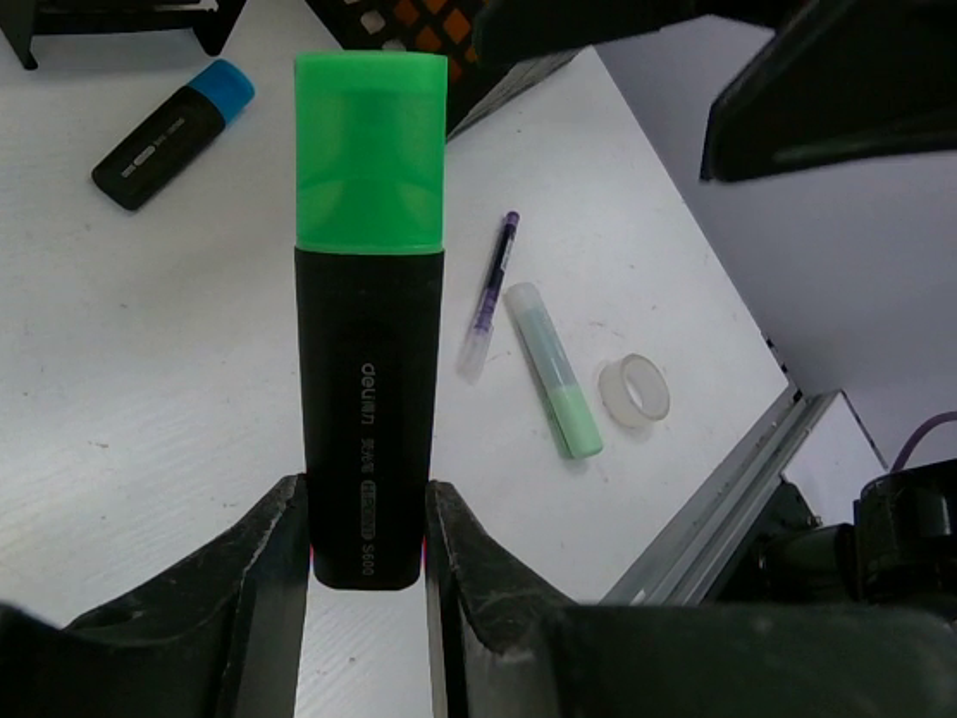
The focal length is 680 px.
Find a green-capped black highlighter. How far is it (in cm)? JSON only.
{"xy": [369, 107], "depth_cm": 10.9}
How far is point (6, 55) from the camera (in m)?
0.30
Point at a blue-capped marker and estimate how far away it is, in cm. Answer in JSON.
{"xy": [202, 111], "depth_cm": 32.9}
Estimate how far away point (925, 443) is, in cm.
65.6
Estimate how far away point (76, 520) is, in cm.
25.4
